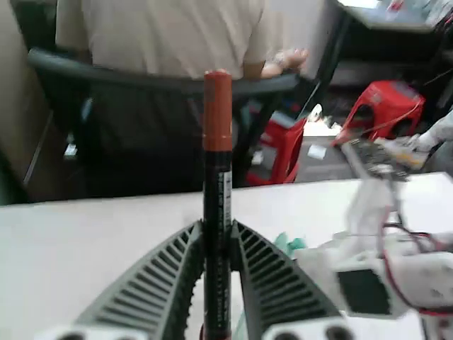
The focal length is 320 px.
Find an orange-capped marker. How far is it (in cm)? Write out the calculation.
Location: (216, 152)
Edge pixels: (204, 205), (231, 205)
Span in pixels = 231 - 204 = 27 px
True span ≈ 1.1 cm
Distance from the camera = focal length * true span / span in pixels = 320 * 1.1 / 27 = 13.0 cm
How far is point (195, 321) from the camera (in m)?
0.411
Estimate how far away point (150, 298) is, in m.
0.088
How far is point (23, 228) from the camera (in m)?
0.498
